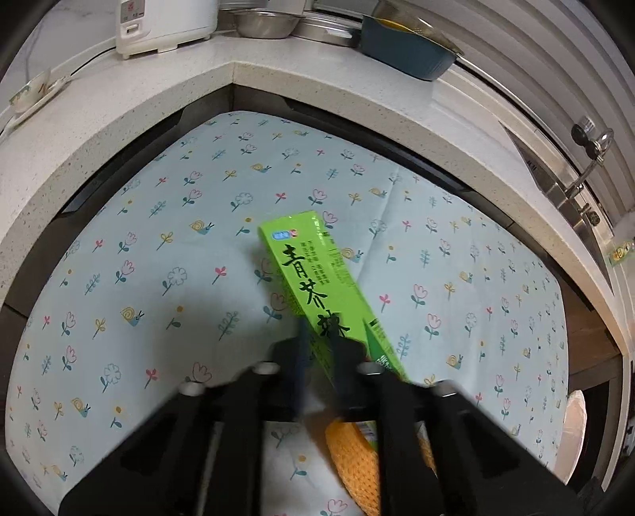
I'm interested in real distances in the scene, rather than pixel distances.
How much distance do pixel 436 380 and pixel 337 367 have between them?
0.136 meters

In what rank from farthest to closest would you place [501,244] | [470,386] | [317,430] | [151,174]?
[501,244], [151,174], [470,386], [317,430]

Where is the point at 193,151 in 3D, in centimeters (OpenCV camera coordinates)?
(-15.2, -13.0, 25.0)

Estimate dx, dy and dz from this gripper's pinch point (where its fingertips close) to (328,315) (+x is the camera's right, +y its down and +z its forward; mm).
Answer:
(6, -1, 8)

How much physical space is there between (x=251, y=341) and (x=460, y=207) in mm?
311

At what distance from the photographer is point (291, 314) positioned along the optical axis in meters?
0.176

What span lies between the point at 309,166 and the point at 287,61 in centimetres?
20.3

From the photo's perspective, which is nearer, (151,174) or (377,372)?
(377,372)

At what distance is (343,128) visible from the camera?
30.5 cm

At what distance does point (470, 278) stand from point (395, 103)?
0.246 metres

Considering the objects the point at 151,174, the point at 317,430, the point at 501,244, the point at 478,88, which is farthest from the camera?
the point at 478,88

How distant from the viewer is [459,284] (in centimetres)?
22.5

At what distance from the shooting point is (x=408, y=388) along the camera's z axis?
67 millimetres

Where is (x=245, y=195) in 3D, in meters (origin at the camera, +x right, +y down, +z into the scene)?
(-0.071, -0.060, 0.226)

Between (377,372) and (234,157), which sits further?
(234,157)

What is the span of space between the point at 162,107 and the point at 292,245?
24.2cm

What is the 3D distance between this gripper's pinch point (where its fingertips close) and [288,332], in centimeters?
4.7

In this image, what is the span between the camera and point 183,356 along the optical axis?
0.141 m

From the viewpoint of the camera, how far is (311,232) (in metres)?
0.154

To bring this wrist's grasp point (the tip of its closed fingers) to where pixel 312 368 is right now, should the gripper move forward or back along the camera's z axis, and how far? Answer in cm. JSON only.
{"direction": "forward", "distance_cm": 2.7}

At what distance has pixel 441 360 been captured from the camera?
178 millimetres

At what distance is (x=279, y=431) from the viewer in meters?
0.130

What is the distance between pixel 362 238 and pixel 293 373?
166 millimetres

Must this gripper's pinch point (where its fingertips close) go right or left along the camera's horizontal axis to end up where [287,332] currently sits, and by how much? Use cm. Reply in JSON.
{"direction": "left", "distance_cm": 2.2}

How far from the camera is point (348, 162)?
28.7 cm

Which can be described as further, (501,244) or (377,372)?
(501,244)

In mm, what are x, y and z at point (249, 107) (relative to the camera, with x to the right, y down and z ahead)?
(-109, -240, 326)
